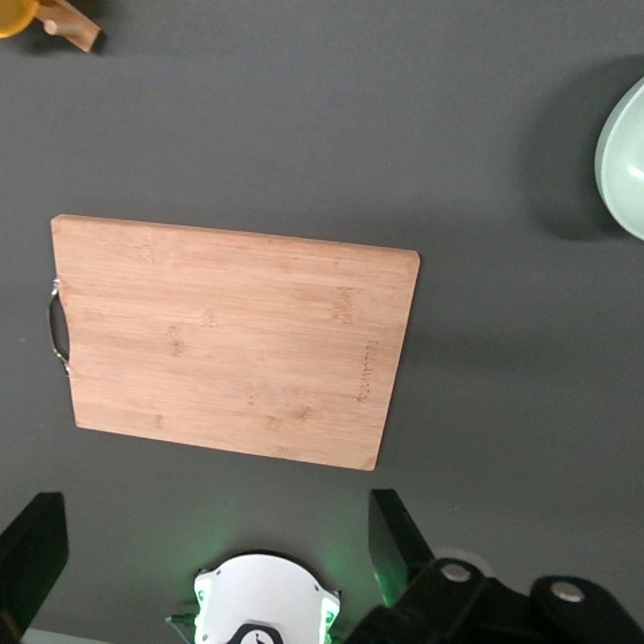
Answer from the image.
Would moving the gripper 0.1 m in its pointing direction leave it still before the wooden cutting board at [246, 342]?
Yes.

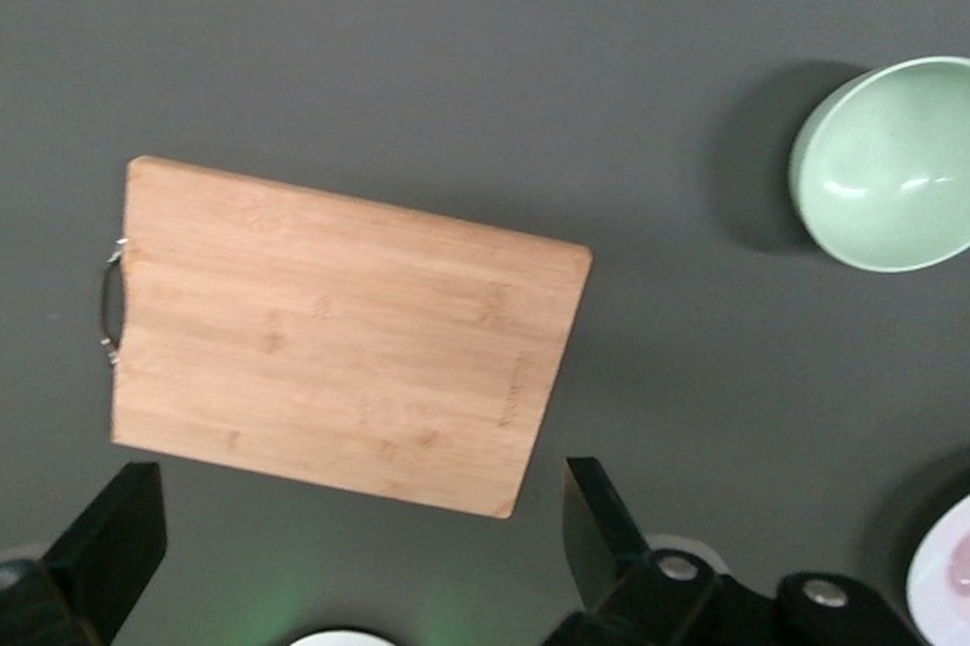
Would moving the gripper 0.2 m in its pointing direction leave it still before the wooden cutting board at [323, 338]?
Yes.

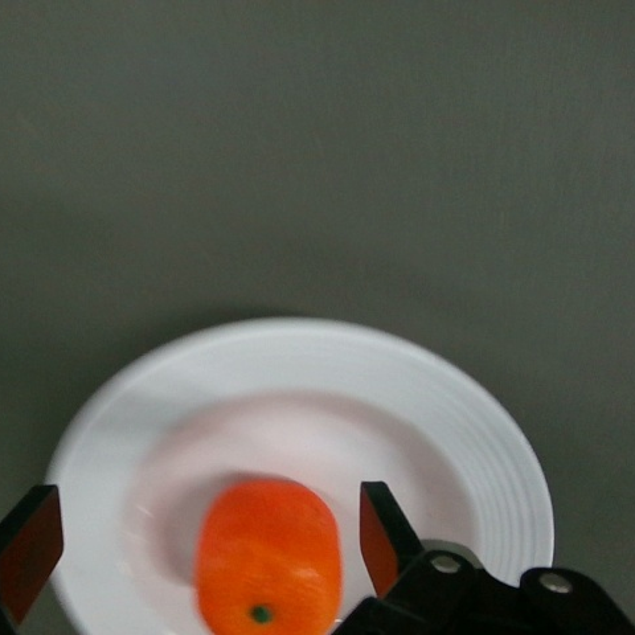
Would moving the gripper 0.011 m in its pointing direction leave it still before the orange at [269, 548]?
Yes.

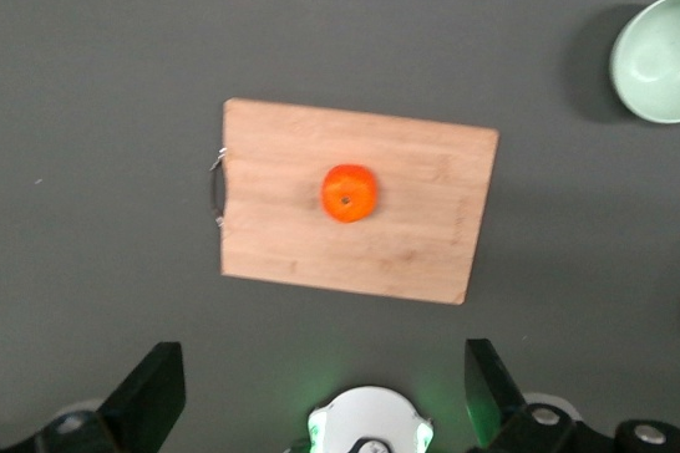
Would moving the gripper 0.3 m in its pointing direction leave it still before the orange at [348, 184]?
Yes.

